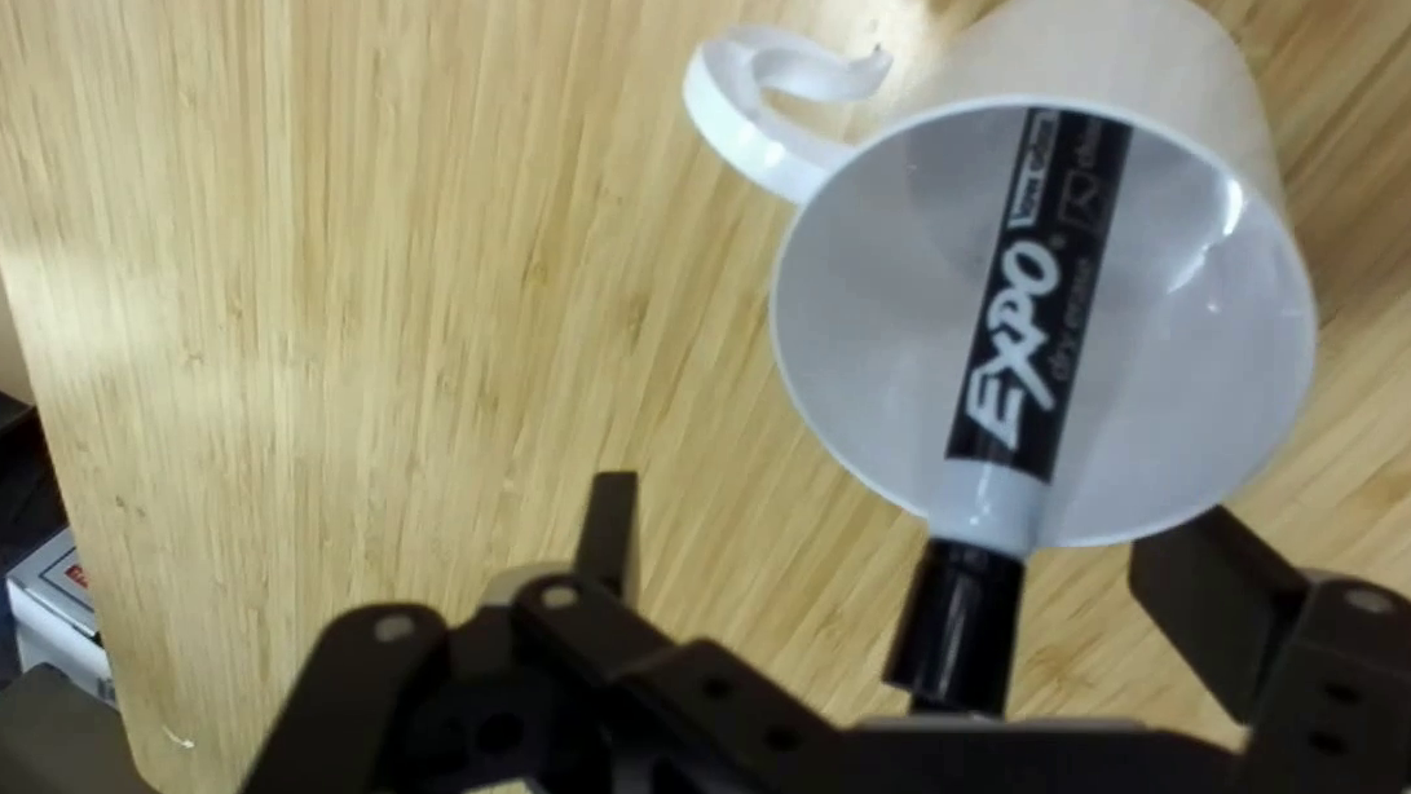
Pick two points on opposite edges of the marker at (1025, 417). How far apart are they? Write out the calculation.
Physical size ≈ 1.5 cm
Opposite edges: (958, 402), (1063, 426)
Size in pixels = sqrt((1063 - 958)^2 + (426 - 402)^2) = 108 px
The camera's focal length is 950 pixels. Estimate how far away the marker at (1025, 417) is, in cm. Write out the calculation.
Distance = focal length * physical size / size in pixels = 950 * 1.5 / 108 = 13.2 cm
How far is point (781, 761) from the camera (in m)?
0.084
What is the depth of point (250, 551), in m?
0.444
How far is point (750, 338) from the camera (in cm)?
25.5
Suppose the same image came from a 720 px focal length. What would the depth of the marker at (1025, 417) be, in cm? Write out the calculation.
Distance = focal length * physical size / size in pixels = 720 * 1.5 / 108 = 10.0 cm
